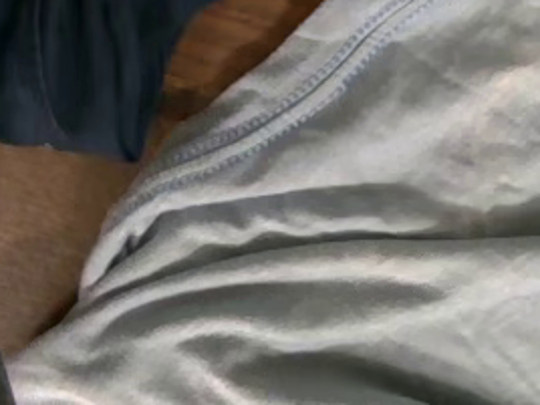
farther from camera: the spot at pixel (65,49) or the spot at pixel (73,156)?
The spot at pixel (73,156).
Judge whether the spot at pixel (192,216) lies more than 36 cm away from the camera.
No.
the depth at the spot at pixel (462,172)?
Around 19.3 cm.
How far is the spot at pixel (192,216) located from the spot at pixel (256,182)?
Around 2.3 cm.
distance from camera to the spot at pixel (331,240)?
Around 20.3 cm.
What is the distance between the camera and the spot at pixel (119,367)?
Around 21.4 cm.
